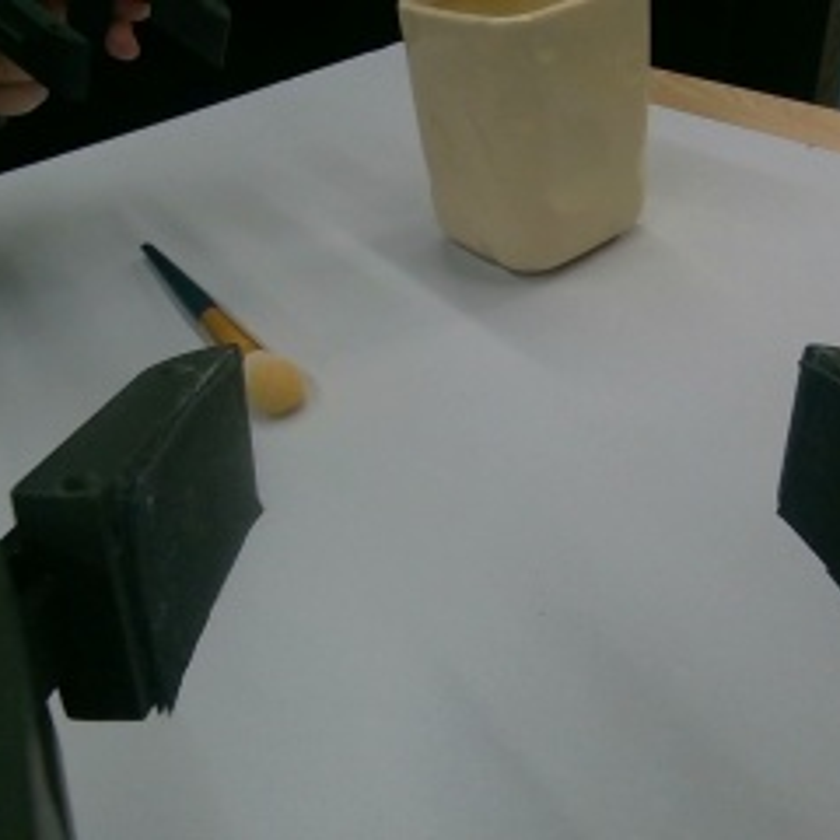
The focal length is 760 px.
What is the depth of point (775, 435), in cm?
25.4
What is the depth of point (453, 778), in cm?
18.1
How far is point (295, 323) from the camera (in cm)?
34.4
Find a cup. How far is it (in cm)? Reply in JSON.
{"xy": [526, 68], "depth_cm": 28.2}
